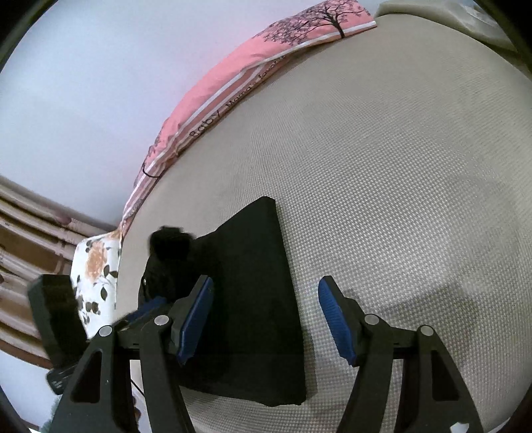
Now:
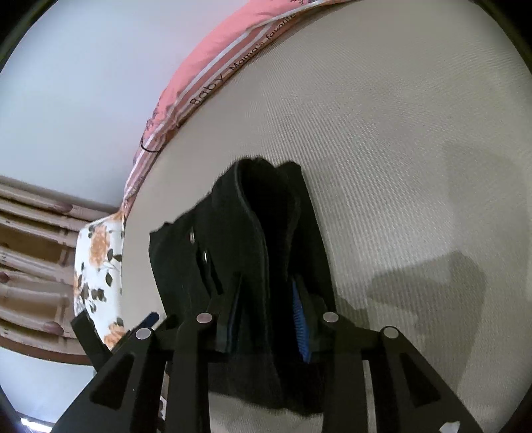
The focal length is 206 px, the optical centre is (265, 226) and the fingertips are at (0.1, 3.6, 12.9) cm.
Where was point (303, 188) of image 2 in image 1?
[275, 218]
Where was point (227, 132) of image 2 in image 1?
[219, 166]
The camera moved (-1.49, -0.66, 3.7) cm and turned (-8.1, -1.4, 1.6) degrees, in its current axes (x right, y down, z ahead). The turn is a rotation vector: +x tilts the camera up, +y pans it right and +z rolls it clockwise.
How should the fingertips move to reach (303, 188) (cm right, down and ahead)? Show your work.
Match in image 1: (275, 218)
Lens distortion: small
Without the rotation = (275, 218) rotated by (8.1, 1.4, -1.6) degrees = (280, 188)
Disparity in x = 280 − 303 = -23 px
Pixels from centre = 280 − 265 = 15 px
Depth = (focal length × move right − pixels from centre × move ahead) ÷ disparity = (206 × (-1.49) − 15 × 3.7) ÷ (-23) = (-306.94 − 55.5) ÷ (-23) = -362.44 ÷ (-23) = 15.8 cm
Right of the camera = (x − centre x) × depth ÷ focal length = (303 − 265) × 15.8 ÷ 206 = 2.9 cm
Down from the camera = (y − centre y) × depth ÷ focal length = (188 − 226) × 15.8 ÷ 206 = -2.9 cm
From the fingertips = (right, down, depth) − fingertips = (2.9, -2.9, 15.8) − (0.1, 3.6, 12.9) = (2.8, -6.5, 2.9) cm
Would the fingertips close on that exact spot? no
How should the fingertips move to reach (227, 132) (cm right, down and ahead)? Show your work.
Match in image 1: (219, 166)
Lens distortion: small
Without the rotation = (219, 166) rotated by (8.1, 1.4, -1.6) degrees = (220, 135)
Disparity in x = 220 − 227 = -7 px, too small to triangulate
Depth ≈ 26.9 cm
Right of the camera ≈ -5.5 cm
Down from the camera ≈ -13.5 cm
From the fingertips = (right, down, depth) − fingertips = (-5.5, -13.5, 26.9) − (0.1, 3.6, 12.9) = (-5.6, -17.1, 14.0) cm
Would the fingertips close on that exact spot? no
